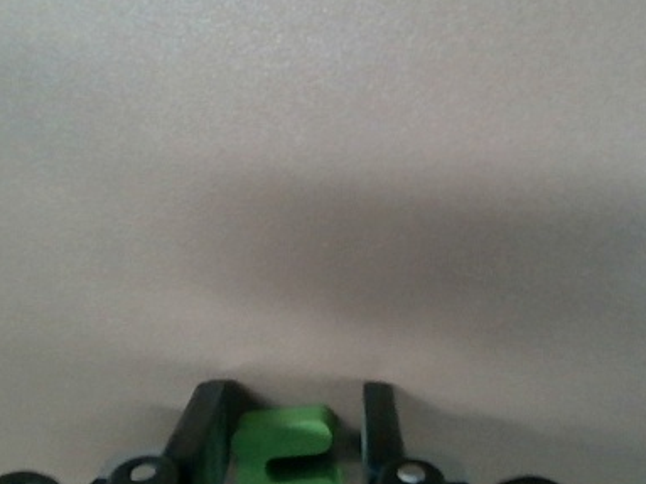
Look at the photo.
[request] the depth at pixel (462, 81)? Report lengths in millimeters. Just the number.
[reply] 144
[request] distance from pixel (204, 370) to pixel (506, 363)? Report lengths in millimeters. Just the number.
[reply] 73
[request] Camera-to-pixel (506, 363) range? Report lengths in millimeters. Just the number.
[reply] 156
